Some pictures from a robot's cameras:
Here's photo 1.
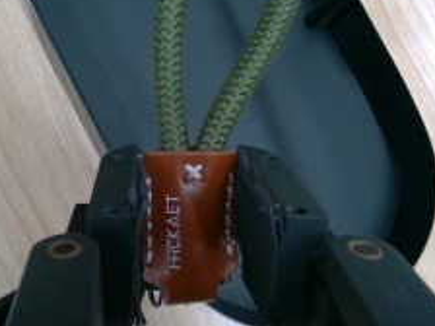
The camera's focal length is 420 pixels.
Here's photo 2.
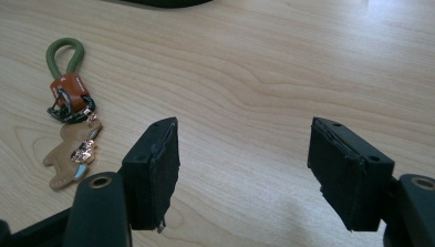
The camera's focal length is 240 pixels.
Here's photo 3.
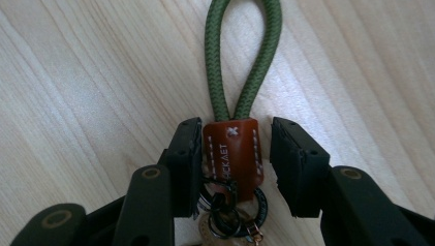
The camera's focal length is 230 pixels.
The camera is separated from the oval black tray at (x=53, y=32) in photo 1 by 9.0 inches.
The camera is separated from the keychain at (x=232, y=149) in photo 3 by 3.4 inches.
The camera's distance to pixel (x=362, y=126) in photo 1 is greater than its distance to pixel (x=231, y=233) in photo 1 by 6.4 inches.
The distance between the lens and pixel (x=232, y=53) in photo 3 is 4.2 inches.
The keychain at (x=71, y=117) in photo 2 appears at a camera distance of 7.6 inches.
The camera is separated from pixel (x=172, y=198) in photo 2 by 6.1 inches.
